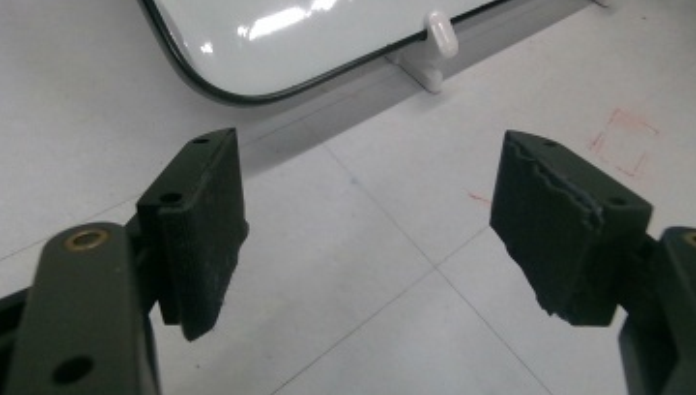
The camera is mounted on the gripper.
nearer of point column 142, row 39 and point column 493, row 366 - point column 493, row 366
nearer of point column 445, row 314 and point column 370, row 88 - point column 445, row 314
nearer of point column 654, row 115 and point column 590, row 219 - point column 590, row 219
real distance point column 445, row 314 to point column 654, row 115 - 18 cm
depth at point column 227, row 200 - 10 cm
